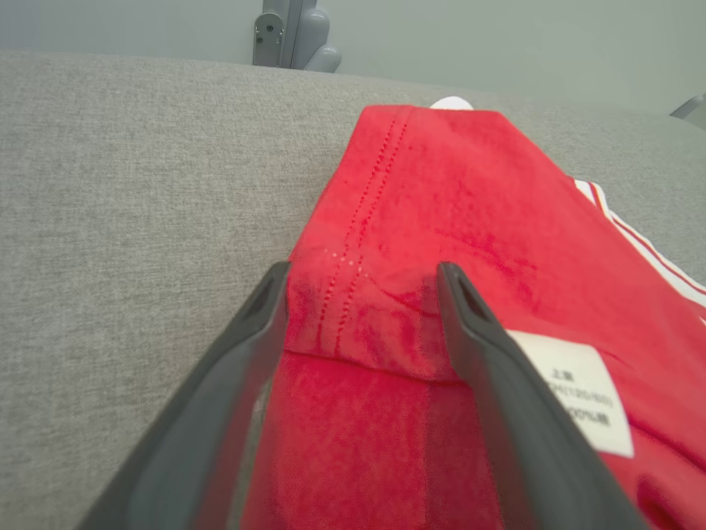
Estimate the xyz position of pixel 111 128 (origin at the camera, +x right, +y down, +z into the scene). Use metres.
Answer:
(-0.098, -0.055, 0.141)

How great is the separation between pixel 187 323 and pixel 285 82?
0.15 m

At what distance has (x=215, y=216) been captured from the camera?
5.37 inches

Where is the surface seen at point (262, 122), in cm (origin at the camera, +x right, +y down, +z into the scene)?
(-4.3, -6.8, 16.8)

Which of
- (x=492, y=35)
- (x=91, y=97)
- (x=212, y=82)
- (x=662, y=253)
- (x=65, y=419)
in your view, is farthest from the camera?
(x=492, y=35)

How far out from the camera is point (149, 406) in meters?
0.10

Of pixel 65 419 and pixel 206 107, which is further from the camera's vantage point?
pixel 206 107

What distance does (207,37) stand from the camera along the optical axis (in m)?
0.40

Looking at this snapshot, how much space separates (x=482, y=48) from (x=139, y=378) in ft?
2.04

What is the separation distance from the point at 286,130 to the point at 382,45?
40.5cm

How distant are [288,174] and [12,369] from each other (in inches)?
4.41

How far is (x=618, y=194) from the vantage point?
23.0 centimetres

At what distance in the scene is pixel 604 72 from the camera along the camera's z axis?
634 millimetres

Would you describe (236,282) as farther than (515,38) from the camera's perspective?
No

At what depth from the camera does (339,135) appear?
178 mm

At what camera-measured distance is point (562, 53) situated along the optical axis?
577 mm

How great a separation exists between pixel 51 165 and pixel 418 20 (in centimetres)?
49.2

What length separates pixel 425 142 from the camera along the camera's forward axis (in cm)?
16.1

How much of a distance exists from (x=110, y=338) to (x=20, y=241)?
45mm

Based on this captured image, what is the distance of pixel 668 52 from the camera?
62.8 cm

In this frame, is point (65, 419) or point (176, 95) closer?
point (65, 419)

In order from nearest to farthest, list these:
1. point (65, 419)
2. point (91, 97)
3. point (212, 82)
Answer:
point (65, 419) → point (91, 97) → point (212, 82)

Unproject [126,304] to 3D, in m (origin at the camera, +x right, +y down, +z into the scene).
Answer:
(-0.072, 0.013, 0.114)
